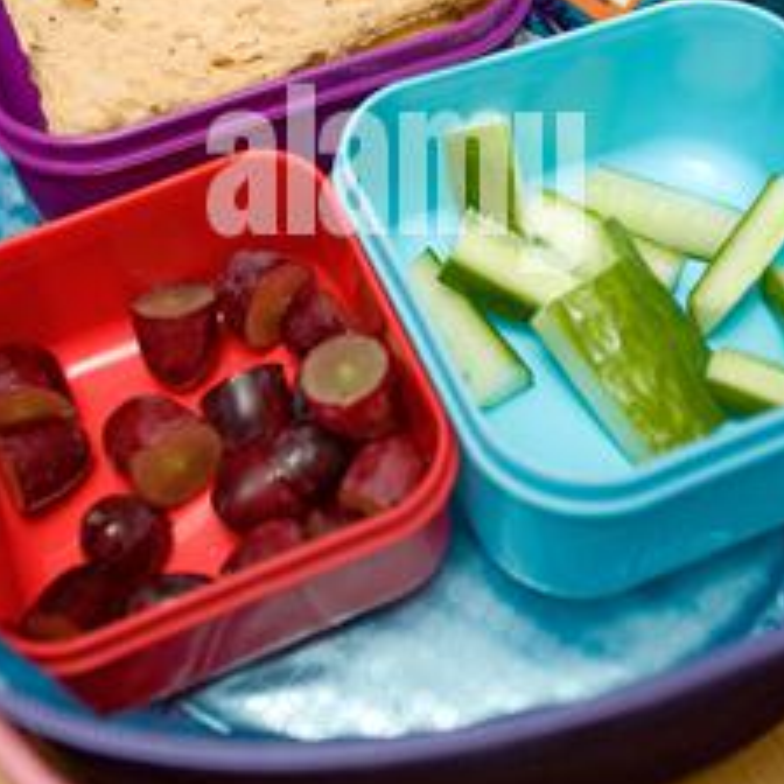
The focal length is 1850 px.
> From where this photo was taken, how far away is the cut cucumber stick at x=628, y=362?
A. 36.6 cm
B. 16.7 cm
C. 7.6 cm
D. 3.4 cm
A. 36.6 cm
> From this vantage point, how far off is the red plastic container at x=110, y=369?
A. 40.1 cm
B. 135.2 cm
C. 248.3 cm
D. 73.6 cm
A. 40.1 cm
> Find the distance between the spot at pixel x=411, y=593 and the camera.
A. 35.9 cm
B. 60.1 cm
A. 35.9 cm
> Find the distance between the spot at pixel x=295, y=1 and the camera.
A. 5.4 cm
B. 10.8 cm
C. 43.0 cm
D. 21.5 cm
C. 43.0 cm
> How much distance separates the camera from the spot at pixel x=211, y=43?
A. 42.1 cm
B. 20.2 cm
A. 42.1 cm
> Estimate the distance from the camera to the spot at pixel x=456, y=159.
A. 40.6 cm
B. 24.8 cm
A. 40.6 cm
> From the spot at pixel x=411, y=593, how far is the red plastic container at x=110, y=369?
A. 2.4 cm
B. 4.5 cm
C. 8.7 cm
C. 8.7 cm
